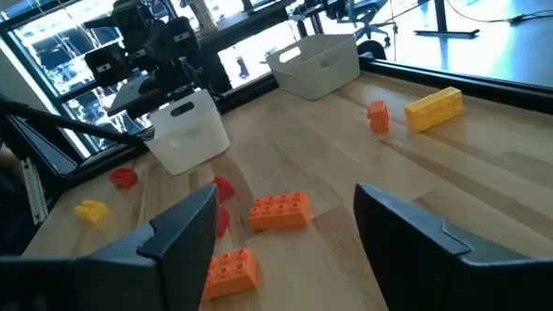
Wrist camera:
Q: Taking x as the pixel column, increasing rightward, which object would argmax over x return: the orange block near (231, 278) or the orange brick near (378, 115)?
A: the orange brick
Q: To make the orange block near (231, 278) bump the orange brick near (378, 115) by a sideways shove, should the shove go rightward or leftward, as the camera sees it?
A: rightward
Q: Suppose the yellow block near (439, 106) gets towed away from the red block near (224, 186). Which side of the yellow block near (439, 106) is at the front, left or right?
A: right
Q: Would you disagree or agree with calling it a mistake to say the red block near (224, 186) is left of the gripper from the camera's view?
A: disagree
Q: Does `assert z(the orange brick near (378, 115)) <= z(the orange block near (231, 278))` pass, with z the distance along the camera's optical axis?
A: no
